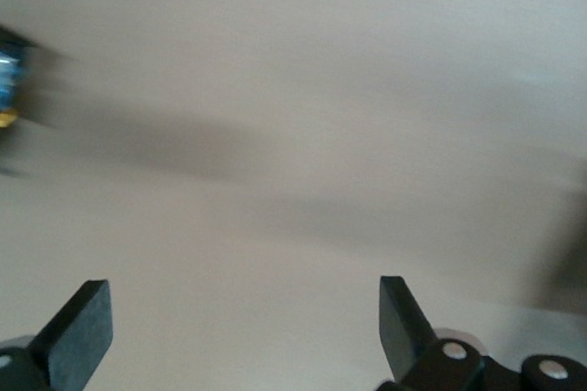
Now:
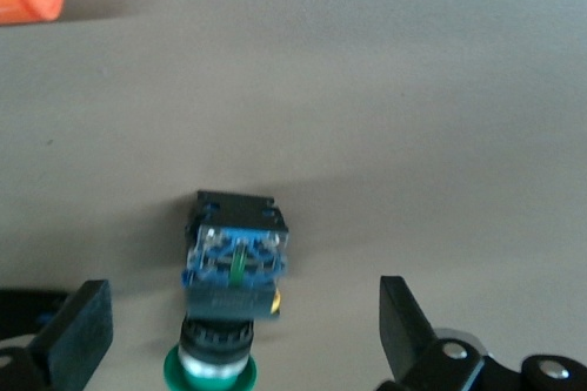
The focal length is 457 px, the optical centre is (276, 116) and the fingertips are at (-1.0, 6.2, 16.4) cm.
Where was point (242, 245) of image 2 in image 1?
out of view
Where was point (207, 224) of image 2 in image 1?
out of view
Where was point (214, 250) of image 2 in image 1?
out of view
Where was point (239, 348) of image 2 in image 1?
out of view
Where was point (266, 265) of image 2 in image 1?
out of view
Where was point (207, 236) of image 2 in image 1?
out of view
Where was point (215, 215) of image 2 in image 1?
out of view
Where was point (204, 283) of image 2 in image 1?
out of view
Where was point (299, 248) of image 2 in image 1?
[48, 97]
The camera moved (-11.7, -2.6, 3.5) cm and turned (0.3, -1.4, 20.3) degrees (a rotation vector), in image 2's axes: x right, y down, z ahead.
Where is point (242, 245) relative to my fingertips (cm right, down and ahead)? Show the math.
Match in image 1: out of view, so can't triangulate
Depth ≈ 16.4 cm
Right of the camera = (x - centre x) * depth / focal length = (242 - 276) * 16.4 / 457 = -1.2 cm
Down from the camera = (y - centre y) * depth / focal length = (245 - 116) * 16.4 / 457 = 4.6 cm
From the fingertips = (right, down, depth) - fingertips = (-1.2, 4.6, 16.4) - (-1.0, 6.2, 16.4) = (-0.2, -1.6, 0.0) cm
Between the fingers? maybe
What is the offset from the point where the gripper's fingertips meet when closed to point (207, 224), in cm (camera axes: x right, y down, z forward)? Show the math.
Match in image 1: out of view, so can't triangulate
Depth ≈ 16.0 cm
Right of the camera = (x - centre x) * depth / focal length = (207 - 276) * 16.0 / 457 = -2.4 cm
Down from the camera = (y - centre y) * depth / focal length = (224 - 116) * 16.0 / 457 = 3.8 cm
From the fingertips = (right, down, depth) - fingertips = (-2.4, 3.8, 16.0) - (-1.0, 6.2, 16.4) = (-1.4, -2.4, -0.4) cm
Between the fingers? no
